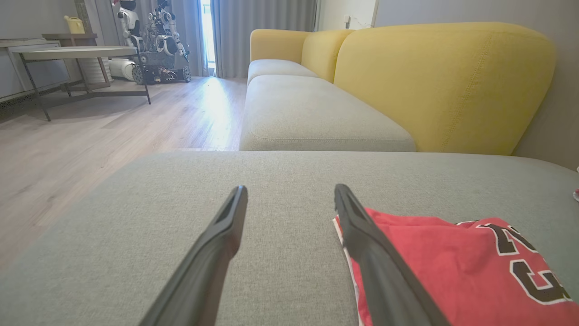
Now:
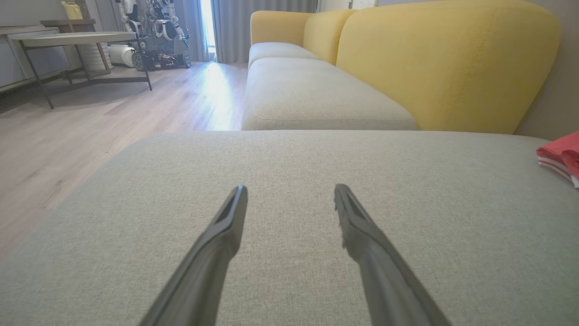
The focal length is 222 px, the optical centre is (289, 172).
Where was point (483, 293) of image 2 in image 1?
out of view
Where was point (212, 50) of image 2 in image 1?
[212, 65]
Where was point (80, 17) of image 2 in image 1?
[82, 31]
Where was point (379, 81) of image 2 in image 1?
[377, 100]
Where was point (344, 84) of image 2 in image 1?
[342, 103]
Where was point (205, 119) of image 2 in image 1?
[203, 134]
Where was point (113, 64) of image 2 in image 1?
[113, 77]
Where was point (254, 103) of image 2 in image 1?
[253, 121]
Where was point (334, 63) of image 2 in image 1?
[332, 81]
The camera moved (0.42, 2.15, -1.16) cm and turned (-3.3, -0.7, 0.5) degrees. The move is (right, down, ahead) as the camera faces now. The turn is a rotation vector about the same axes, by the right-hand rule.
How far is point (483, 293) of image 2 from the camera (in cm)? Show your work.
In image 1: out of view, so can't triangulate
Estimated depth ~ 19.9 cm
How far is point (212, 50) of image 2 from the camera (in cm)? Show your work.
In image 1: (212, 65)
Lens distortion: small
With the camera's turn undone = (212, 65) rotated by (3.3, 0.7, -0.5) degrees = (212, 50)
Parallax in x = 212 - 212 = 0 px, too small to triangulate
Estimated depth ~ 338.1 cm
